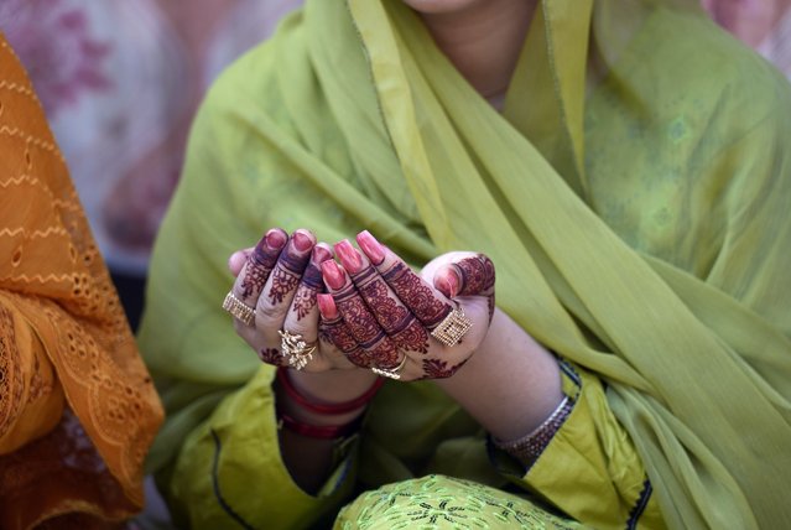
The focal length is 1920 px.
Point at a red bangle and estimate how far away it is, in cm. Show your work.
Position in the image: (322, 406)
Endpoints: (284, 389), (373, 398)
Span in the image = sqrt((373 - 284)^2 + (398 - 389)^2) = 89 px
Actual span ≈ 6.0 cm
Depth = focal length * actual span / span in the image = 1920 * 6.0 / 89 = 129.4 cm
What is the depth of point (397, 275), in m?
1.109
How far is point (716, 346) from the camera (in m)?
1.236
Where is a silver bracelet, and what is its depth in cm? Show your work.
Position in the image: (537, 435)
Endpoints: (513, 456), (573, 405)
Span in the image = sqrt((573 - 513)^2 + (456 - 405)^2) = 79 px
Actual span ≈ 5.1 cm
Depth = focal length * actual span / span in the image = 1920 * 5.1 / 79 = 123.9 cm
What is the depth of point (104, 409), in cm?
122.3
